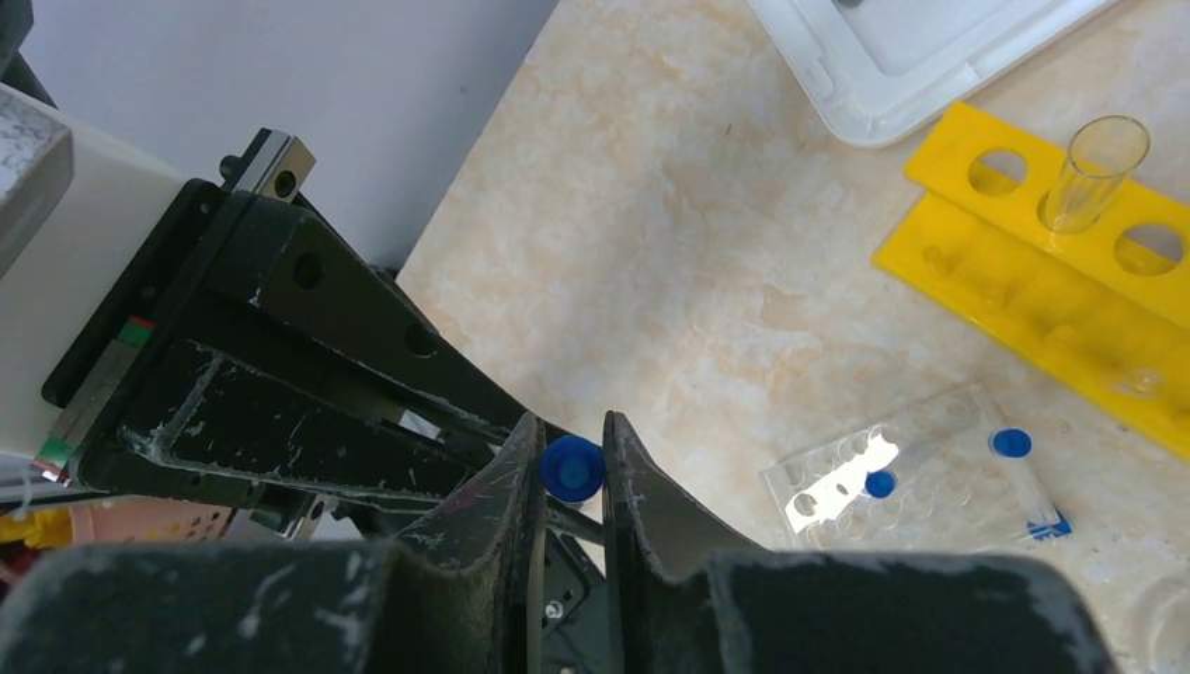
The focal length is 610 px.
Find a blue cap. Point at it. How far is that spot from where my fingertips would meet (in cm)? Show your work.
Where the fingertips would meet: pixel (579, 425), depth: about 14.9 cm
Blue cap: pixel (571, 459), depth: about 11.8 cm
Forward = object depth - fingertip depth = 11.8 - 14.9 = -3.1 cm
Right of the fingertips: about -0.1 cm
Down from the fingertips: about 0.3 cm
Distance = sqrt(forward^2 + right^2 + down^2) = sqrt((-3.1)^2 + (-0.1)^2 + 0.3^2) = 3.1 cm
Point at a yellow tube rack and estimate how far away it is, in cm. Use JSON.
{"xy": [1077, 295], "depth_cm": 30.9}
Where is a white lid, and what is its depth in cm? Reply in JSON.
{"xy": [886, 56], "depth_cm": 37.3}
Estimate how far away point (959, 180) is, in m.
0.274
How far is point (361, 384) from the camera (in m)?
0.139
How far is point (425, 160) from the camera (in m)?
0.608
